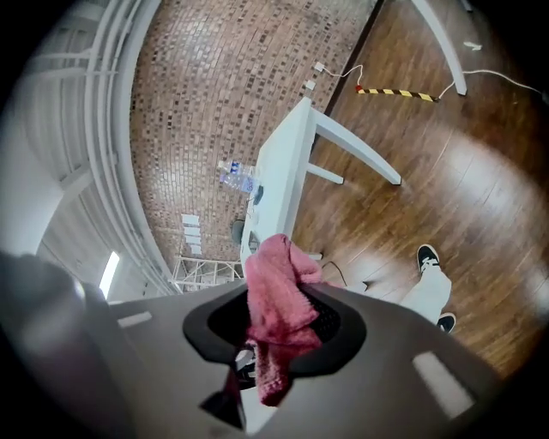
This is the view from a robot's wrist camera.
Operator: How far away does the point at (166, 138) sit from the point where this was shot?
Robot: 112.6 cm
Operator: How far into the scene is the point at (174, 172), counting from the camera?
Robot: 142.1 cm
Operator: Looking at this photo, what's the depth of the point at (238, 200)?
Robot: 194.0 cm
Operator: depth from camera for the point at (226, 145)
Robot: 138.7 cm
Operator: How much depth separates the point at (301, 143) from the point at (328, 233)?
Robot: 83.8 cm
